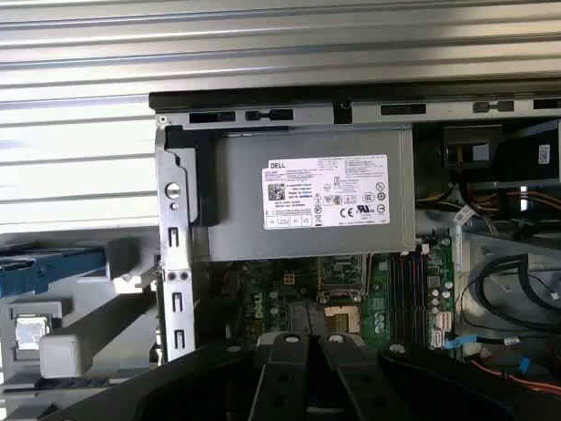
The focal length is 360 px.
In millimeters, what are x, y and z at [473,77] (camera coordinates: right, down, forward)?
(200, -138, 372)

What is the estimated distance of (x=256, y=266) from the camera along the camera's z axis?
1.202ft

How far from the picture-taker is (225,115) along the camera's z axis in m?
0.210

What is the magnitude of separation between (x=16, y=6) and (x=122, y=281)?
0.325m

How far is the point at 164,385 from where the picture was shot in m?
0.090

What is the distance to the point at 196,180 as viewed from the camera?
208mm

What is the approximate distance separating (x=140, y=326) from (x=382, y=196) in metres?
0.289

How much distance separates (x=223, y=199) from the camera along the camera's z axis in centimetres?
22.2

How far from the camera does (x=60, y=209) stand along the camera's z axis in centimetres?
37.7

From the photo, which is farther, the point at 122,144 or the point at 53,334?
the point at 122,144

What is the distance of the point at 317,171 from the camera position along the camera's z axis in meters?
0.222

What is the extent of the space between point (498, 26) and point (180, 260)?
39.3 cm

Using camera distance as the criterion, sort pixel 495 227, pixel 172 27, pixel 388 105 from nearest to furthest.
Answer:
pixel 388 105
pixel 495 227
pixel 172 27

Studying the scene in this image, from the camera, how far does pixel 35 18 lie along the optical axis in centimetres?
37.0

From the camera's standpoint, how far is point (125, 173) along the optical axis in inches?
14.81

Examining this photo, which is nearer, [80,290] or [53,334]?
[53,334]

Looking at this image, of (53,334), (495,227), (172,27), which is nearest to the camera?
(53,334)

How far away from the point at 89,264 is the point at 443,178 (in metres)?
0.351

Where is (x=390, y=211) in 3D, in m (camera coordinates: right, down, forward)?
(0.068, 0.001, 0.223)

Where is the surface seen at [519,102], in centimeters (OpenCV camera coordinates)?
(14.2, -6.4, 21.3)

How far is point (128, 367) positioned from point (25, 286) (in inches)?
7.33

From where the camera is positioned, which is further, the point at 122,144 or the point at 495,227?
the point at 122,144

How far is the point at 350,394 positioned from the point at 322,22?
37.3 centimetres
